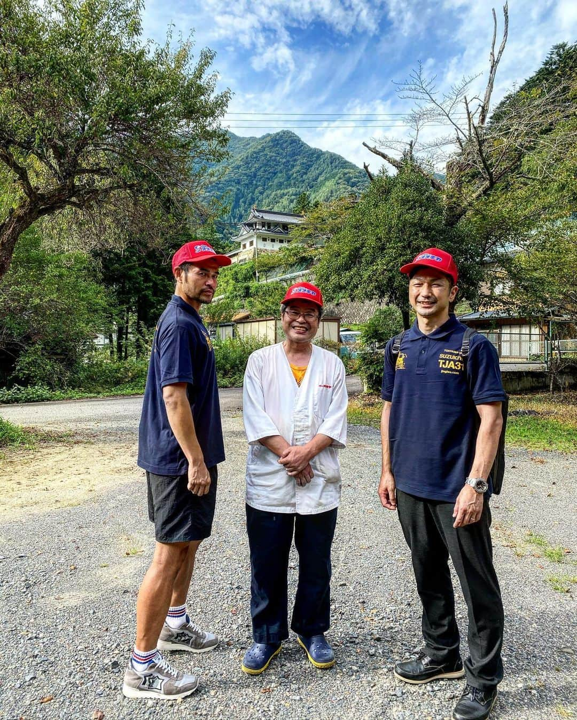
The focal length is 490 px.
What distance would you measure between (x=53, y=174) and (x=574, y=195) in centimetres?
927

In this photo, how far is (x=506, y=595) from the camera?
3.06m

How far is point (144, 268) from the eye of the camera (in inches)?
809

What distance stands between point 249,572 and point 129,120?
6.20m

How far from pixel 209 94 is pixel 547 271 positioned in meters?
7.90

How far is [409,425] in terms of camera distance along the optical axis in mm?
2207

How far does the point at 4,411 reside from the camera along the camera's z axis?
11.6m

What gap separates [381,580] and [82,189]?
7.13m

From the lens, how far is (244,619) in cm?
279

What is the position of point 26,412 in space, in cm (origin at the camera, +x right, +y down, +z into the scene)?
(-602, 122, 1124)

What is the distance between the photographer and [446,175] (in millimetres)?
12328

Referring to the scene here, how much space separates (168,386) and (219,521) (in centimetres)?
269

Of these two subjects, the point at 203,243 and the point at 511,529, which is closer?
the point at 203,243

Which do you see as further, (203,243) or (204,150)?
(204,150)

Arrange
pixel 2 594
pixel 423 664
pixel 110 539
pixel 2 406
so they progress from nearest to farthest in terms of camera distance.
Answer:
1. pixel 423 664
2. pixel 2 594
3. pixel 110 539
4. pixel 2 406

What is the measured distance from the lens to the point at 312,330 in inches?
97.8

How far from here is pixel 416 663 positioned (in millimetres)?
2258

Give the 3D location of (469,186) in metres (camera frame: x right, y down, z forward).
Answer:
(4.48, -4.30, 12.12)

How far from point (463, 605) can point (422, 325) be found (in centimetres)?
181

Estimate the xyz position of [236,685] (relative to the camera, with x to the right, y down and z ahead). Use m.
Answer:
(-0.23, 1.47, 2.21)

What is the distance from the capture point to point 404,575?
132 inches

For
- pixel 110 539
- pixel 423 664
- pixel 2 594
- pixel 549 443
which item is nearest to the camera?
pixel 423 664

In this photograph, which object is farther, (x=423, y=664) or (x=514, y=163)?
(x=514, y=163)
